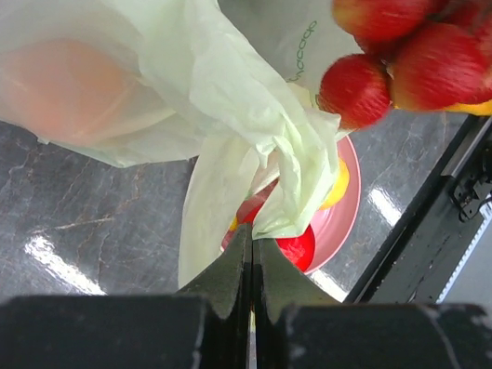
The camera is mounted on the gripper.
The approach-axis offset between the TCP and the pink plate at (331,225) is 16.3 centimeters.
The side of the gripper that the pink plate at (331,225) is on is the right.
